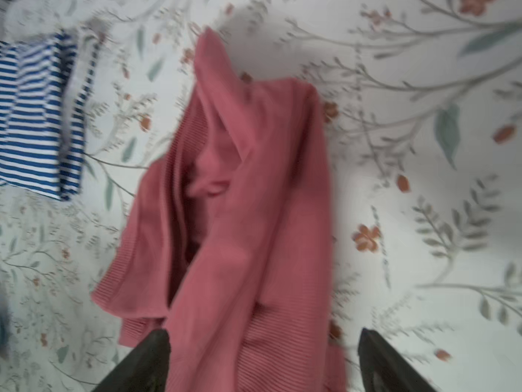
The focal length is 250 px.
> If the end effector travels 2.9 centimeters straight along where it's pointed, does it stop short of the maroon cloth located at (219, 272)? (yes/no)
yes
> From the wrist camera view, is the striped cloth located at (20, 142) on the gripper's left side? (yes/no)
yes
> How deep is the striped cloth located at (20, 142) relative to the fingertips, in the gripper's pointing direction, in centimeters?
23.7 centimeters
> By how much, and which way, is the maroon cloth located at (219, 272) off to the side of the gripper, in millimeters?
left by 27 millimeters
